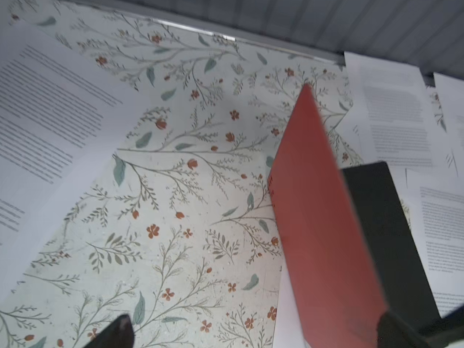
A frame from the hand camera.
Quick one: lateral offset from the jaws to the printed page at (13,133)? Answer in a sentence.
Measured sideways from the fingers, the position of the printed page at (13,133) is 30.7 centimeters left.
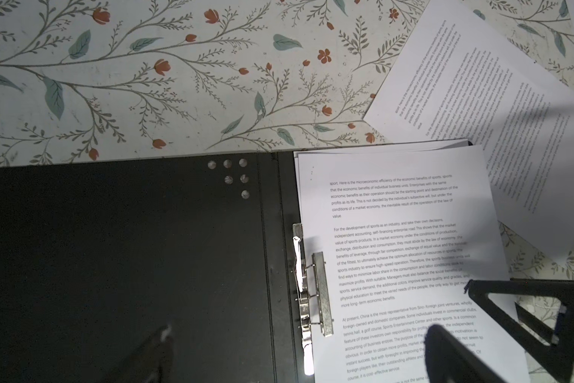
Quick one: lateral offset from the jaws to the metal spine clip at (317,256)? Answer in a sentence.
Measured sideways from the fingers, the position of the metal spine clip at (317,256) is 1.9 centimeters right.
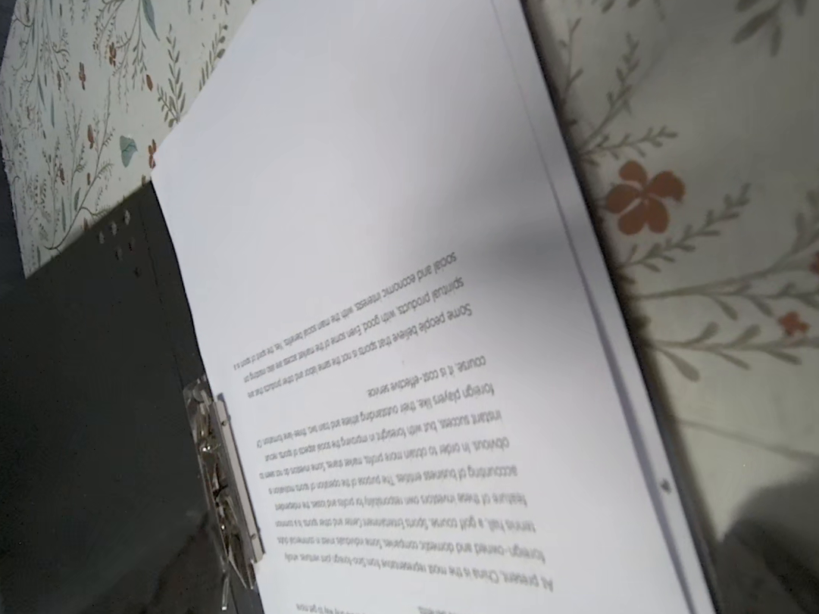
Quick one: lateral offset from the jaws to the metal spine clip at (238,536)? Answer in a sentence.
Measured sideways from the fingers, the position of the metal spine clip at (238,536) is 10.8 centimeters left.
